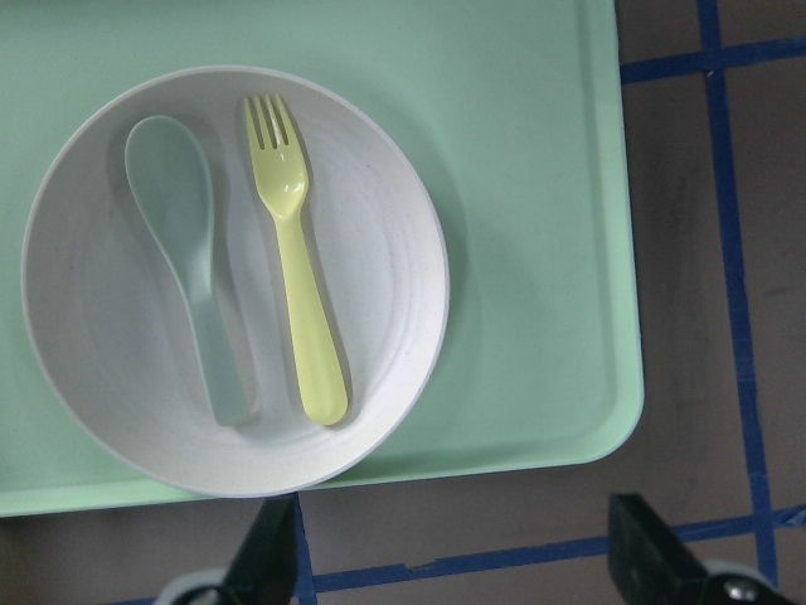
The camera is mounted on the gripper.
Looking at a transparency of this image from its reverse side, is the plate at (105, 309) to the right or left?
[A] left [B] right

[B]

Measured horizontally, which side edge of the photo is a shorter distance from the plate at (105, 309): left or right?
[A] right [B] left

[B]

